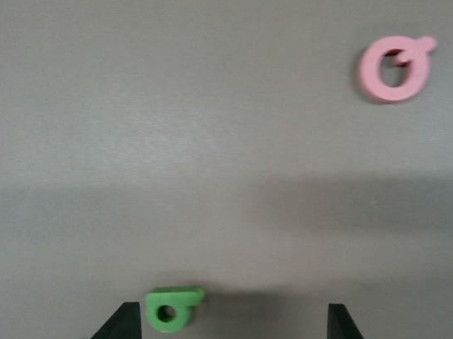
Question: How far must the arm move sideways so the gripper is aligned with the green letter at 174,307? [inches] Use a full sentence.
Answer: For the fingers to line up with the green letter at 174,307, the hand should shift 1.4 inches left.

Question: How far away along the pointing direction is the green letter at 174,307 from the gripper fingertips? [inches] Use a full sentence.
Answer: The approach depth from the fingertips to the green letter at 174,307 is about 0.8 inches.

